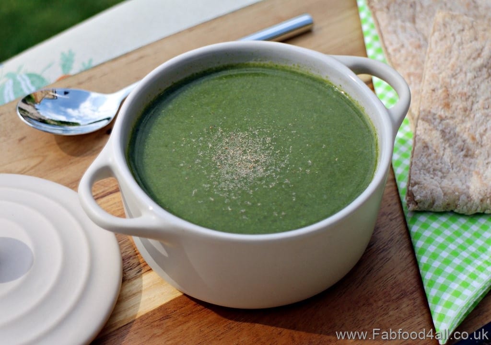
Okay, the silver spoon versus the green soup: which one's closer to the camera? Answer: The green soup.
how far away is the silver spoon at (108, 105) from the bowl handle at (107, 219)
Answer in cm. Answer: 13.6cm.
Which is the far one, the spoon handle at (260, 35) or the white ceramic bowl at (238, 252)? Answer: The spoon handle.
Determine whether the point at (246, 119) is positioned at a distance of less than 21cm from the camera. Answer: No.
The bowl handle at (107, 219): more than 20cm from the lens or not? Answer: Yes.
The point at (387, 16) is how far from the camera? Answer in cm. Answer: 48.8cm.
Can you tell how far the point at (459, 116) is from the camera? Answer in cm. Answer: 42.6cm.
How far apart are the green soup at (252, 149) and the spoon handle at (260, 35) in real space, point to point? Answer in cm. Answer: 13.1cm.
